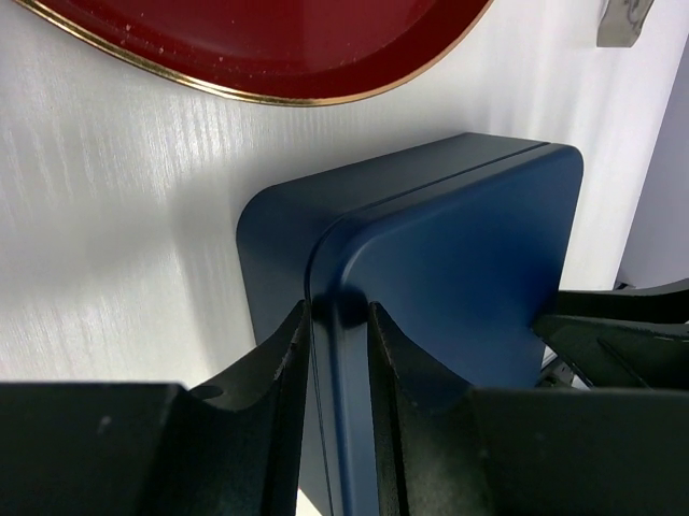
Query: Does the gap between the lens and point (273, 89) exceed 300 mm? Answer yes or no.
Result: No
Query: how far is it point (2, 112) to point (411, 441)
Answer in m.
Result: About 0.137 m.
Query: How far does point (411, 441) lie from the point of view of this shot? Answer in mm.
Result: 54 mm.
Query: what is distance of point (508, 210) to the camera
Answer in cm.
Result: It's roughly 19.5 cm from the lens.
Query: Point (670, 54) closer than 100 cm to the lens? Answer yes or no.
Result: Yes
